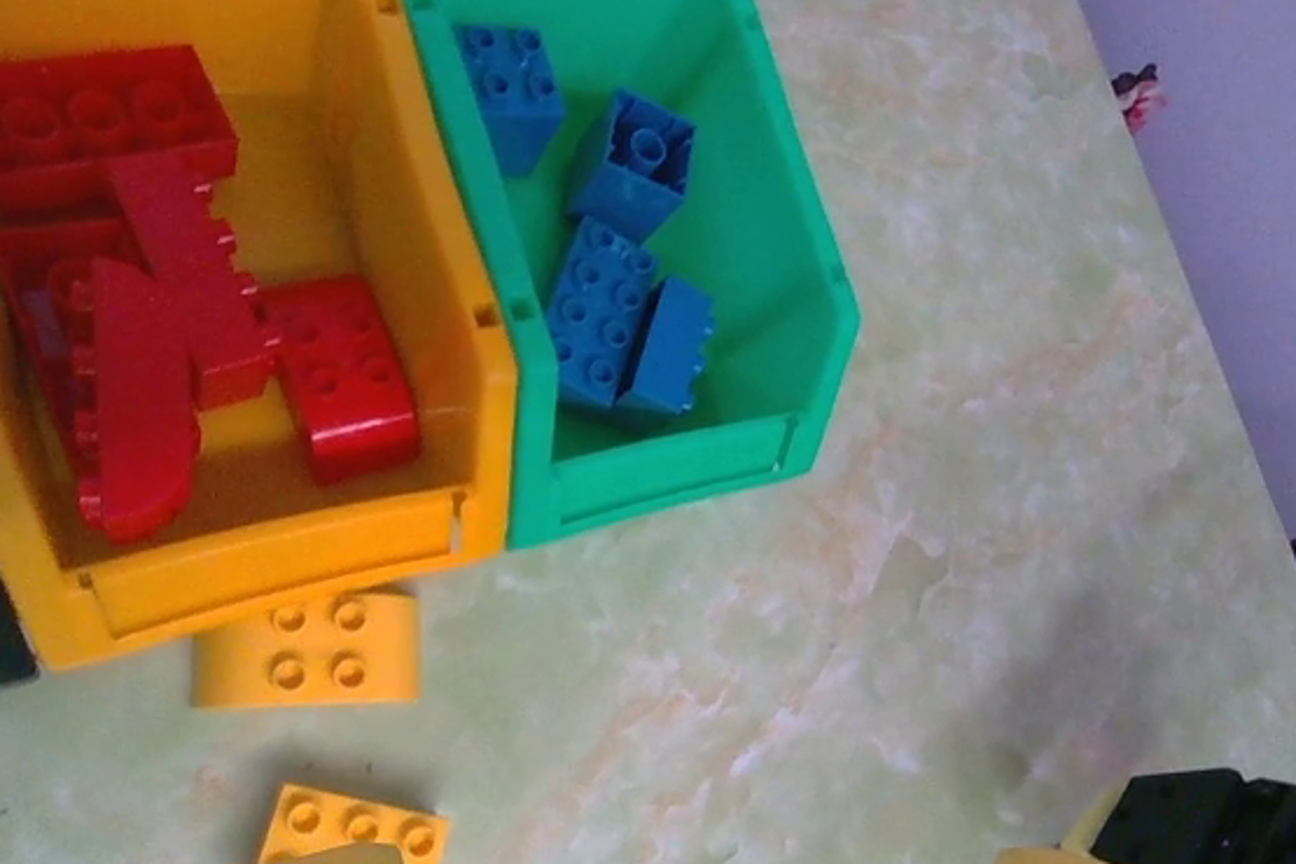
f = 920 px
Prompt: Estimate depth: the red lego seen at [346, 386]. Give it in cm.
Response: 27.2 centimetres.

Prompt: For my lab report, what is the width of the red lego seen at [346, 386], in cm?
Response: 3.4 centimetres.

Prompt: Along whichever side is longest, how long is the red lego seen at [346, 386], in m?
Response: 0.059 metres.

